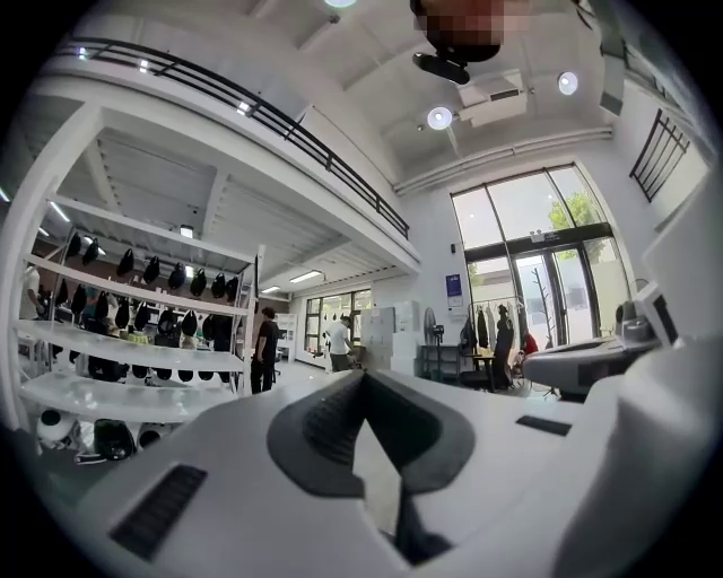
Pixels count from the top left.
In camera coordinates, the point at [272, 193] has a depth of 1.55m.
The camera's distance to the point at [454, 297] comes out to 3.33m.
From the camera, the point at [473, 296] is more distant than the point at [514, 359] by 1.02m.
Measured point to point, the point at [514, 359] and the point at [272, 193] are 4.27m apart.
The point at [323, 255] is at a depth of 3.18m.
